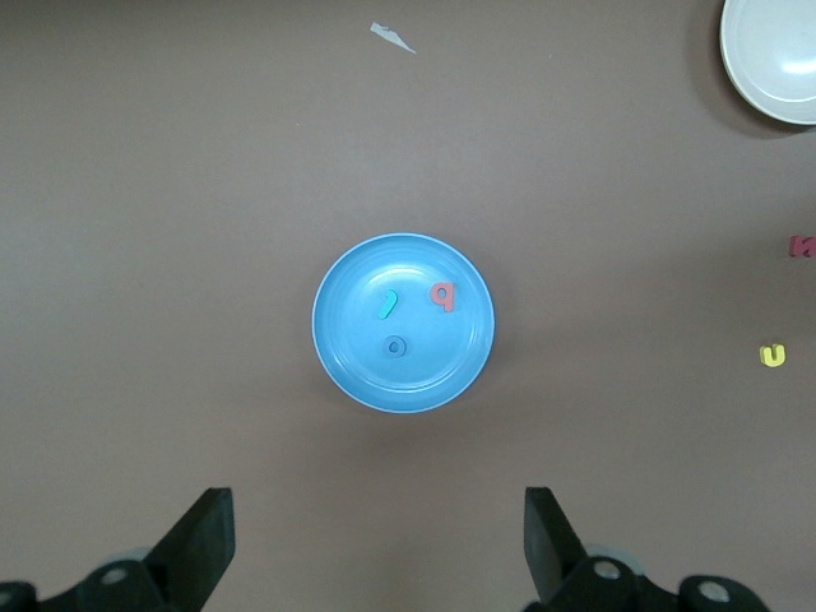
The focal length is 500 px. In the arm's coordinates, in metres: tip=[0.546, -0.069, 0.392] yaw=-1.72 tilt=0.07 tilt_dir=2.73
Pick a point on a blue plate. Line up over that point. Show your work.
Blue plate: pixel (403, 321)
Spot straight below the gripper: (408, 314)
Gap right in the picture ≈ -0.006 m
Gap up in the picture ≈ -0.009 m
Picture right, in the arm's axes = (cos(yaw), sin(yaw)) = (cos(-1.72), sin(-1.72)) = (-0.149, -0.989)
Picture up, in the arm's axes = (-sin(yaw), cos(yaw)) = (0.989, -0.149)
Move = gap right × picture right + gap up × picture up = -0.006 × (-0.149, -0.989) + (-0.009) × (0.989, -0.149) = (-0.008, 0.007) m
Goal = tip + move = (0.546, -0.069) + (-0.008, 0.007) = (0.538, -0.062) m
Distance to move = √((-0.008)² + 0.007²) = 0.011 m
Lined up already (within 0.02 m)? 0.011 < 0.02, so yes
